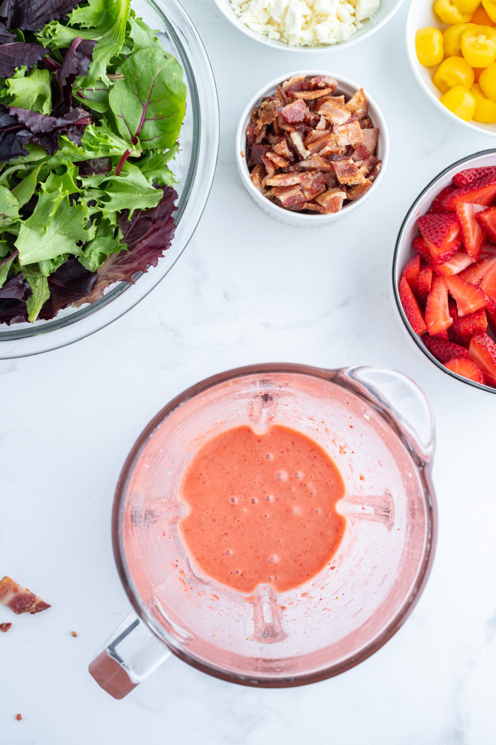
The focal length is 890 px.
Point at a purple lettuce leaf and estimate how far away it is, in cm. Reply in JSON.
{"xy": [138, 243], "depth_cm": 47.6}
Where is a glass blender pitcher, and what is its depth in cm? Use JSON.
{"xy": [306, 611], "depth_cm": 51.0}
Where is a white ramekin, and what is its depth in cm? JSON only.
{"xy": [289, 213], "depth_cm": 51.1}
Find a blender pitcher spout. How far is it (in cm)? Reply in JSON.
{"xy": [396, 406], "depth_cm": 47.4}
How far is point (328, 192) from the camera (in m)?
0.509
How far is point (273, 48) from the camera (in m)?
0.529
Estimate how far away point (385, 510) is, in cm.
51.3
